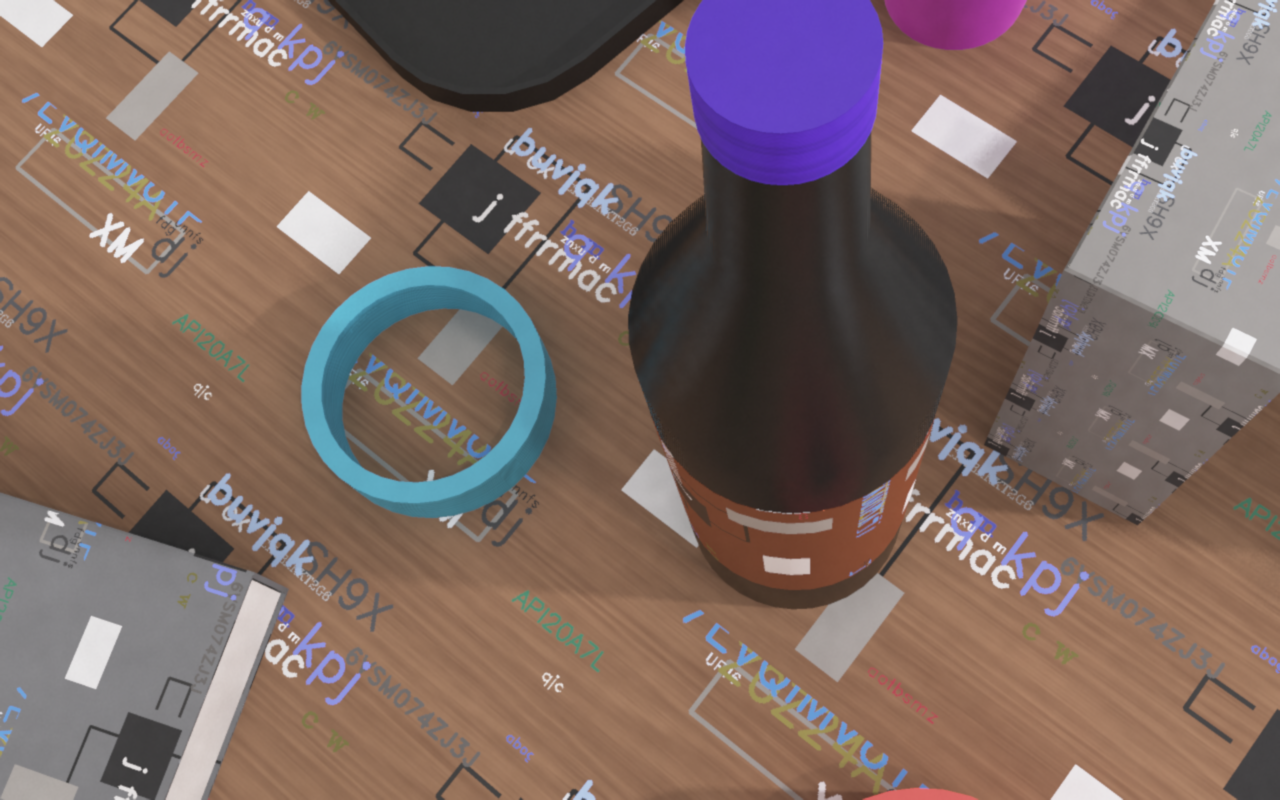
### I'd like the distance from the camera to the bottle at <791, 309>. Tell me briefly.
The depth of the bottle at <791, 309> is 26.4cm.

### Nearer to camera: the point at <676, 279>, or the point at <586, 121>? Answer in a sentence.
Of the point at <676, 279> and the point at <586, 121>, nearest the camera position is the point at <676, 279>.

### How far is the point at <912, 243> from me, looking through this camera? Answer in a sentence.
The distance between the lens and the point at <912, 243> is 29.1cm.

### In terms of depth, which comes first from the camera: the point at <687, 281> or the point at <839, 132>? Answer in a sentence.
Comparing how far the point at <687, 281> and the point at <839, 132> are from the camera, the nearer is the point at <839, 132>.

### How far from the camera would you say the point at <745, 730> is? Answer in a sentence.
In this image, the depth of the point at <745, 730> is roughly 46.9cm.

